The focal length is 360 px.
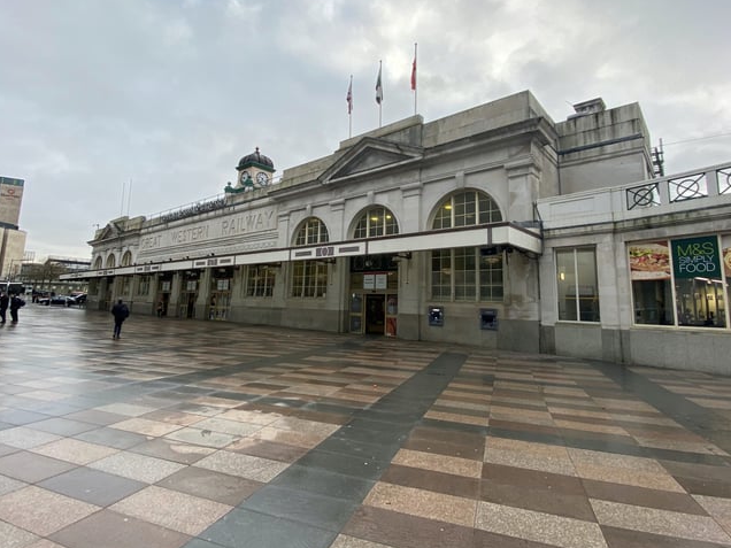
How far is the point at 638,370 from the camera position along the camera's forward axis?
1078 cm

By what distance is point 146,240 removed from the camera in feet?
128

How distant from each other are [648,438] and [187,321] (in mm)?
29577

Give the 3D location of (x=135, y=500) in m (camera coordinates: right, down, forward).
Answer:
(-2.05, 2.02, 3.26)

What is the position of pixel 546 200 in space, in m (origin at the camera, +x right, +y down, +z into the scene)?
(7.35, -2.99, 14.54)

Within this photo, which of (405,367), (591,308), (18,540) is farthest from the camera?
(591,308)

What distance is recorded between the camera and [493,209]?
1683cm

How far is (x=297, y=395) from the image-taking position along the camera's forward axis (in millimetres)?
6971

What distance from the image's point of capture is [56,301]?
181 feet

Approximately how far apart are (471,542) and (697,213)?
13106 mm

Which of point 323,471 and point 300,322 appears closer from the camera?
point 323,471

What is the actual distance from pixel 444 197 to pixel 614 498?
16101mm

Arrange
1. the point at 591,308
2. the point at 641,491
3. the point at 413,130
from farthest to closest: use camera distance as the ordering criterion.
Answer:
the point at 413,130
the point at 591,308
the point at 641,491

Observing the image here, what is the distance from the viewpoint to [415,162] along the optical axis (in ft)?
61.9

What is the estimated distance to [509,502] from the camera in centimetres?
331

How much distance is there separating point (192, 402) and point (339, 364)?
491 centimetres

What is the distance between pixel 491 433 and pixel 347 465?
2290 millimetres

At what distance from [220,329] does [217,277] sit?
9.33m

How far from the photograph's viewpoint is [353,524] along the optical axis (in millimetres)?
2937

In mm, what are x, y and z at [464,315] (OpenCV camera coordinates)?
(4559, 1882, 16429)

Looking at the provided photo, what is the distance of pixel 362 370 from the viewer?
9828 mm
